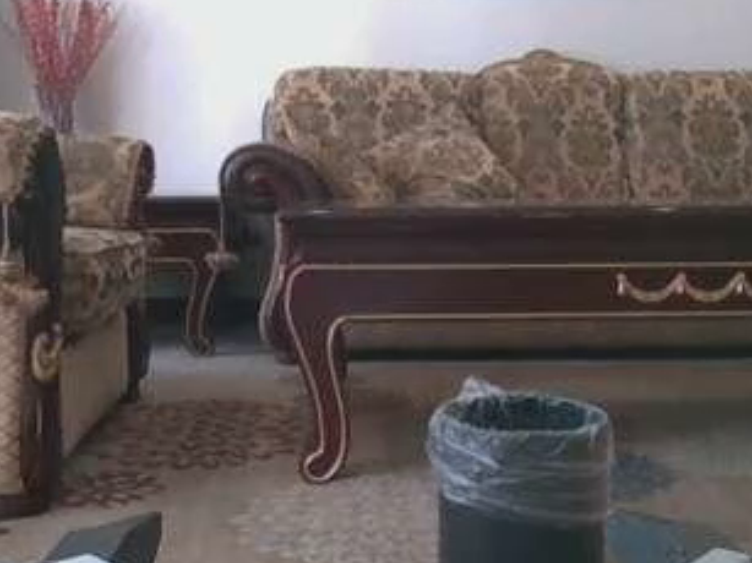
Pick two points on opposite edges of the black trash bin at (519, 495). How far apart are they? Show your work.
True size ~ 20.7 cm
Edges: (439, 495), (608, 495)
Size in the image = 608 - 439 = 169 px
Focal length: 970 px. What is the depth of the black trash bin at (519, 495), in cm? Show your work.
Depth = focal length * true size / size in the image = 970 * 20.7 / 169 = 118.8 cm
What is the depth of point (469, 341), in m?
2.818
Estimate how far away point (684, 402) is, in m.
2.412
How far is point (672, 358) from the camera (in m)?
2.971
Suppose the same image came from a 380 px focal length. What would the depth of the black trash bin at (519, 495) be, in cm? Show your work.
Depth = focal length * true size / size in the image = 380 * 20.7 / 169 = 46.5 cm
